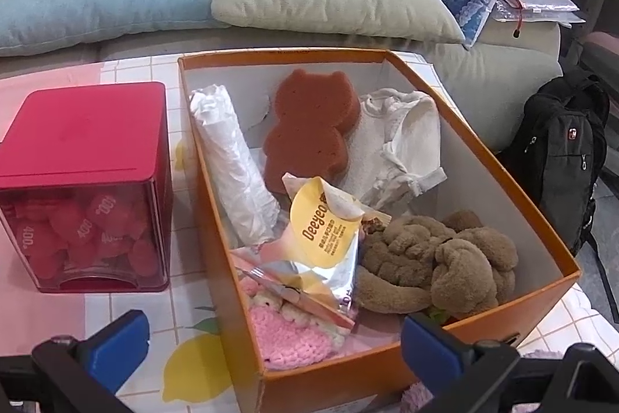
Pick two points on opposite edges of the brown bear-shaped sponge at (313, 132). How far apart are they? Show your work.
Physical size ≈ 6.3 cm
Opposite edges: (275, 125), (344, 139)
Size in pixels = √((344 − 275)² + (139 − 125)²) = 70 px
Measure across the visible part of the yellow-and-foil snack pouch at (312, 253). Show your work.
Physical size ≈ 8.1 cm
Opposite edges: (285, 301), (346, 194)
Size in pixels = √((346 − 285)² + (301 − 194)²) = 123 px
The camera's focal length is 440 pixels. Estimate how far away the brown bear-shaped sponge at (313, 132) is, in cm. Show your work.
Distance = focal length × physical size ÷ size in pixels = 440 × 6.3 ÷ 70 = 39.6 cm
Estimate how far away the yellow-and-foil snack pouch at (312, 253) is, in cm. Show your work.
Distance = focal length × physical size ÷ size in pixels = 440 × 8.1 ÷ 123 = 29.0 cm
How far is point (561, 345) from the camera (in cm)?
31.1
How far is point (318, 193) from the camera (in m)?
0.292
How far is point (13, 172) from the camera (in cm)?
24.3
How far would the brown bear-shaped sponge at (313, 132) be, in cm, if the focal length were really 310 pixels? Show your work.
Distance = focal length × physical size ÷ size in pixels = 310 × 6.3 ÷ 70 = 27.9 cm
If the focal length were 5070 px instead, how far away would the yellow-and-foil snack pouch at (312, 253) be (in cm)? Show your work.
Distance = focal length × physical size ÷ size in pixels = 5070 × 8.1 ÷ 123 = 333.9 cm
